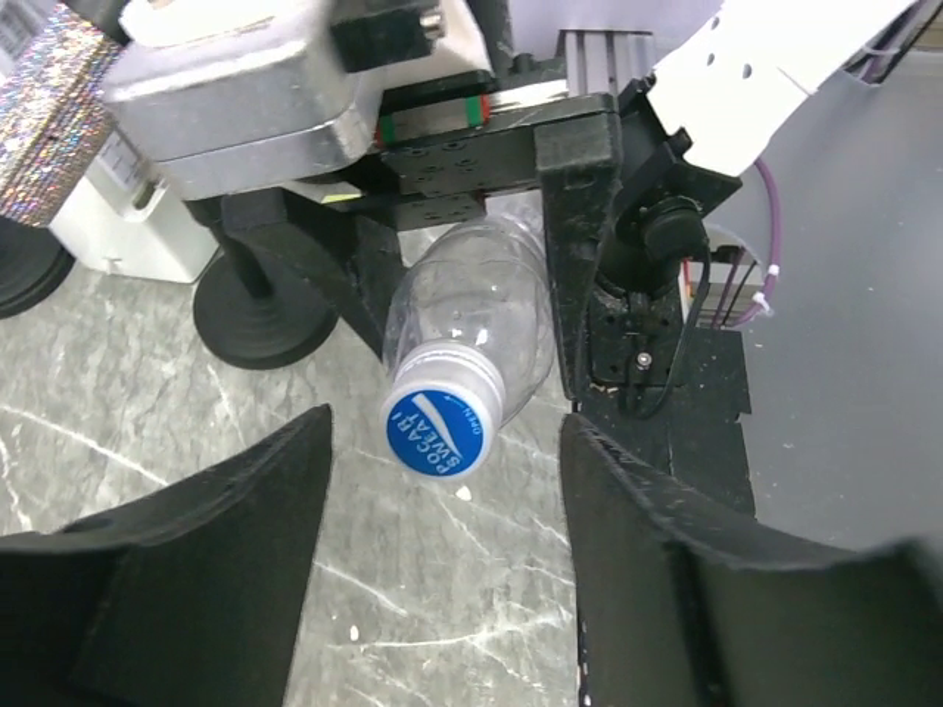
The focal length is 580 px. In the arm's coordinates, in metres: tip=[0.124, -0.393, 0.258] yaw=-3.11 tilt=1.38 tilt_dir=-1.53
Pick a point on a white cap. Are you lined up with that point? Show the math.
White cap: at (444, 408)
Where the gripper would land if lowered vertically: (446, 425)
Offset right in the picture ≈ 0.000 m
Offset up in the picture ≈ -0.001 m
Picture right, in the arm's axes = (cos(yaw), sin(yaw)) = (cos(-3.11), sin(-3.11)) = (-1.000, -0.032)
Picture up, in the arm's axes = (-sin(yaw), cos(yaw)) = (0.032, -1.000)
Move = offset right × picture right + offset up × picture up = 0.000 × (-1.000, -0.032) + (-0.001) × (0.032, -1.000) = (0.000, 0.001) m
New position = tip + move = (0.124, -0.393) + (0.000, 0.001) = (0.124, -0.392) m
Length of the move = √(0.000² + 0.001²) = 0.001 m
Lined up (within 0.02 m)? 0.001 < 0.02, so yes
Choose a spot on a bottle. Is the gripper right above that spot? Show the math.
Bottle: at (469, 349)
Where the gripper would land if lowered vertically: (446, 425)
Offset right in the picture ≈ 0.006 m
Offset up in the picture ≈ 0.021 m
Picture right, in the arm's axes = (cos(yaw), sin(yaw)) = (cos(-3.11), sin(-3.11)) = (-1.000, -0.032)
Picture up, in the arm's axes = (-sin(yaw), cos(yaw)) = (0.032, -1.000)
Move = offset right × picture right + offset up × picture up = 0.006 × (-1.000, -0.032) + 0.021 × (0.032, -1.000) = (-0.005, -0.021) m
New position = tip + move = (0.124, -0.393) + (-0.005, -0.021) = (0.119, -0.414) m
Length of the move = √((-0.005)² + (-0.021)²) = 0.022 m
Lined up (within 0.02 m)? 0.022 ≥ 0.02, so no
